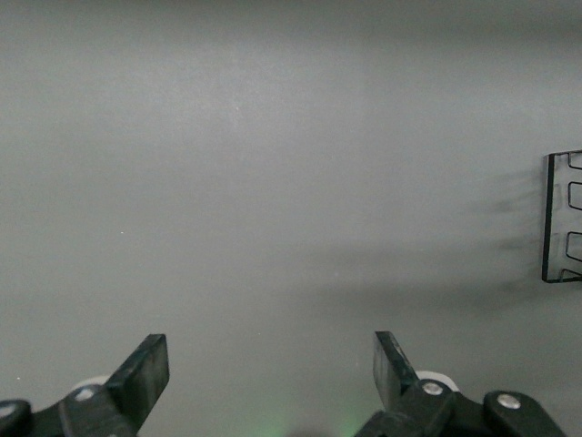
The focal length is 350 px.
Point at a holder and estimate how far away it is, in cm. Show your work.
Location: (562, 218)
Opposite edges: (561, 152), (561, 282)
Span in pixels = 282 - 152 = 130 px
Physical span ≈ 22.9 cm
Distance = focal length * physical span / span in pixels = 350 * 22.9 / 130 = 61.7 cm
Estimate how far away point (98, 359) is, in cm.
67.4
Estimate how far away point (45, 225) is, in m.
0.629
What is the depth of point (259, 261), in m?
0.631
